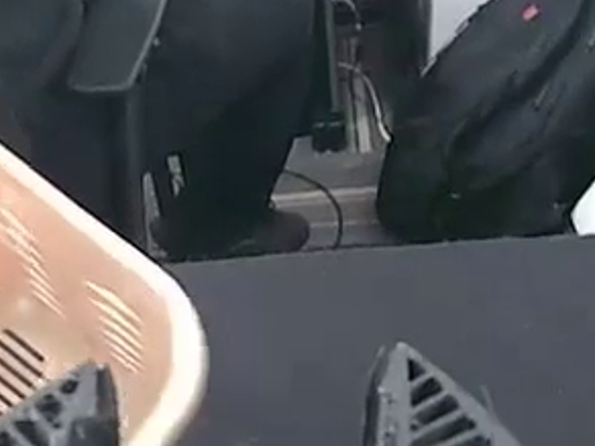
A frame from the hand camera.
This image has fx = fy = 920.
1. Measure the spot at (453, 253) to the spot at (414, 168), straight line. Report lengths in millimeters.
roughly 661 mm
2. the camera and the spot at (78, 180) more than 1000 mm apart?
nope
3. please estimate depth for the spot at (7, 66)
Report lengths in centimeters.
I'd estimate 57.5 cm.
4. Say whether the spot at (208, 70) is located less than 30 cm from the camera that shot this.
nope
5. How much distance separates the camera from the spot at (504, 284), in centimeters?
Its depth is about 37.8 cm.
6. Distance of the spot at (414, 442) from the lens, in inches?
Its depth is about 4.4 in.
